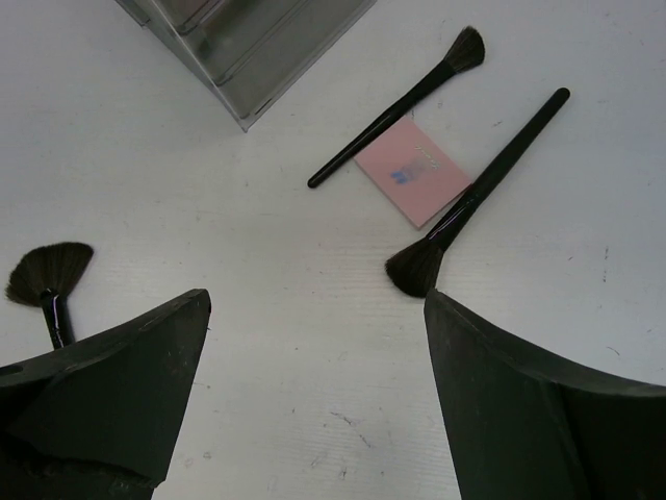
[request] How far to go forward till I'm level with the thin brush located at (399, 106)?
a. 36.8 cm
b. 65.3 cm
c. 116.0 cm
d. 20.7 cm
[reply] d
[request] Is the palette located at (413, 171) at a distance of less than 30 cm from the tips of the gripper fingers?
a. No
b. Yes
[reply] b
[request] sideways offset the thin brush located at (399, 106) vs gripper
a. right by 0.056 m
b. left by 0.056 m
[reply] a
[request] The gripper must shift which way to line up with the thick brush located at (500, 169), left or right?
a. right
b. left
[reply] a
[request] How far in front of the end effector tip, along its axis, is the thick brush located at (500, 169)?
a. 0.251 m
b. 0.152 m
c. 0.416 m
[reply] b
